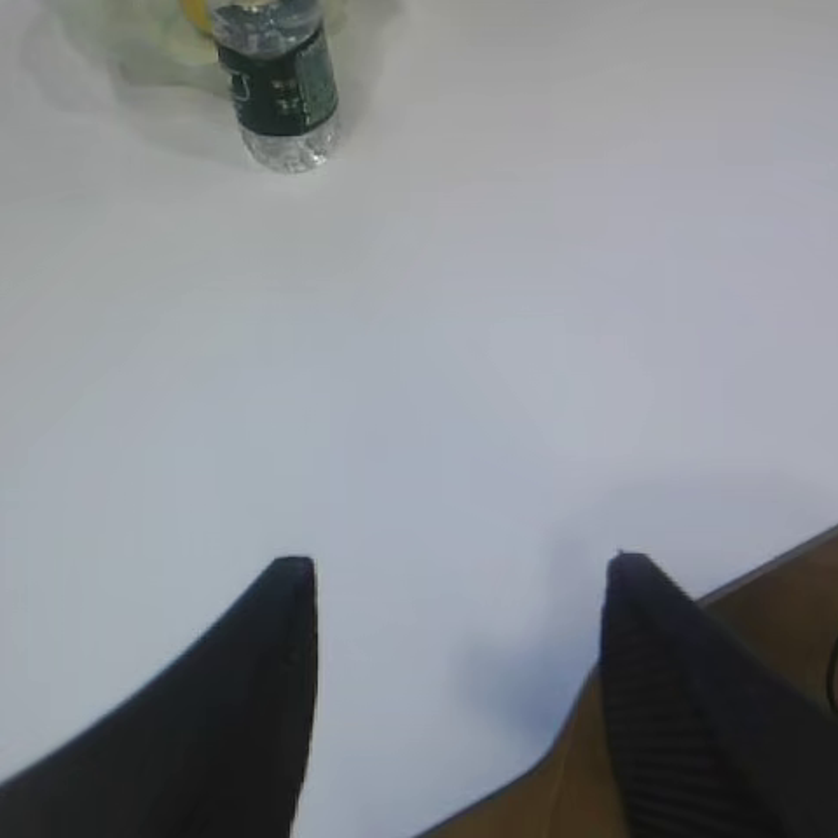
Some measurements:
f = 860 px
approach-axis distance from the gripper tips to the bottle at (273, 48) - 38 centimeters
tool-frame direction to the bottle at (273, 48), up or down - up
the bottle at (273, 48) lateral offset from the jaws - left by 9 centimeters
